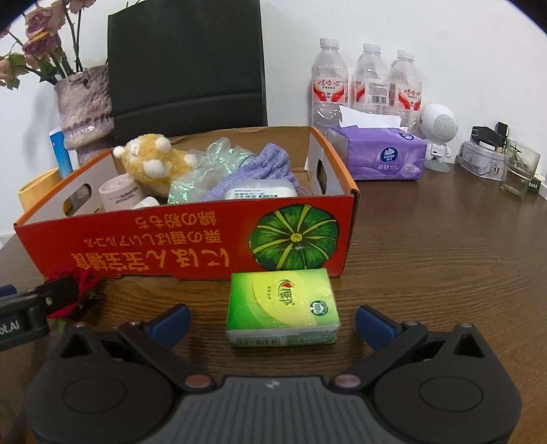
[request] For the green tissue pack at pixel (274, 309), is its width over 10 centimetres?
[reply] nope
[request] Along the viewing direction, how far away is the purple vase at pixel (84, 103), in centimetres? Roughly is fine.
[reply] 30
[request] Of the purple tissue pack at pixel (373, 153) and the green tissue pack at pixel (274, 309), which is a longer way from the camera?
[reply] purple tissue pack
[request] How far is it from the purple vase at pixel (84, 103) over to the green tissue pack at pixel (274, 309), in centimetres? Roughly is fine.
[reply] 47
